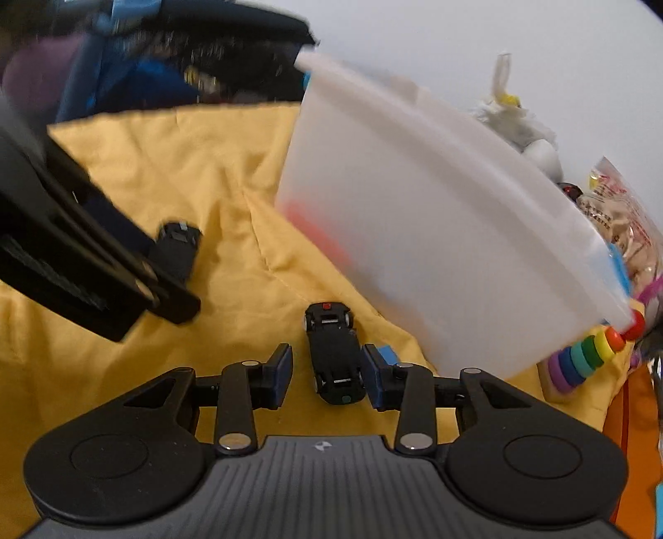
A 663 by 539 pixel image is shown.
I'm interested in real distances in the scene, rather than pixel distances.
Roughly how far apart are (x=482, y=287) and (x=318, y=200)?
126 mm

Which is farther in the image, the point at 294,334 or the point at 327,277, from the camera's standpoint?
the point at 327,277

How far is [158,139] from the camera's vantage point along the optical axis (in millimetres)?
249

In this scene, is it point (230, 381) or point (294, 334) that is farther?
point (294, 334)

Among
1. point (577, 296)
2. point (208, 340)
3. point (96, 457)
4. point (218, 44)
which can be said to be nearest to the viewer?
point (96, 457)

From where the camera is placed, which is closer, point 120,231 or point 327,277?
point 120,231

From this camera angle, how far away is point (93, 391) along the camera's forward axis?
0.363 feet

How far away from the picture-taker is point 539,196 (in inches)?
9.10

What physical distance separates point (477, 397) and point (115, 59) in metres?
0.529

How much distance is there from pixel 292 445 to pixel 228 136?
12.36 inches

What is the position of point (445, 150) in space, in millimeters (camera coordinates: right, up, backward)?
(55, 61, -130)

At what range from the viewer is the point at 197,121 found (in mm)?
290

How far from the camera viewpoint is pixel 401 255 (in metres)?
0.188

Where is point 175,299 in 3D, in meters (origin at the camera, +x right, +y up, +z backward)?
(-0.073, -0.010, -0.135)

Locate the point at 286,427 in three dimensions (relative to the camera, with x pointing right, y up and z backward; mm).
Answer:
(-22, -75, -144)

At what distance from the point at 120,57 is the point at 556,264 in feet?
1.773

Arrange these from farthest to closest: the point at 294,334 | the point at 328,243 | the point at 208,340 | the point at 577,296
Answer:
the point at 328,243 > the point at 294,334 > the point at 208,340 > the point at 577,296

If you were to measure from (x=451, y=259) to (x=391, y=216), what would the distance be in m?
0.044

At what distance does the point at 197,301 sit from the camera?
5.85 inches

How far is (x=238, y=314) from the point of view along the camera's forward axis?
0.175 meters

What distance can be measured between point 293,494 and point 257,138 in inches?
13.28

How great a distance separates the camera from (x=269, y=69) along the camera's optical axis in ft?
2.748

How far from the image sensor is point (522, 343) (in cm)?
15.3
